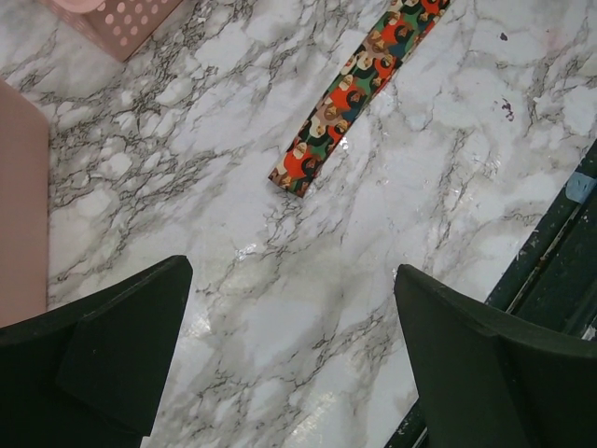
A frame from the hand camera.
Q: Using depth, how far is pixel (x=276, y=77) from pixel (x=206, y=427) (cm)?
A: Approx. 34.0 centimetres.
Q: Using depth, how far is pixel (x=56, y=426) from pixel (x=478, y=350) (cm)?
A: Approx. 8.9 centimetres.
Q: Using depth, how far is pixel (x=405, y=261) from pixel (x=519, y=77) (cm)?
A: Approx. 23.3 centimetres.
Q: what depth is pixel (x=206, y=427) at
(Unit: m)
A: Approx. 0.322 metres.
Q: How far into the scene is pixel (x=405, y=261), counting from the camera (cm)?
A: Approx. 34.9 centimetres.
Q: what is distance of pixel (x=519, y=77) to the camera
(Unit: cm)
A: Approx. 38.0 centimetres.
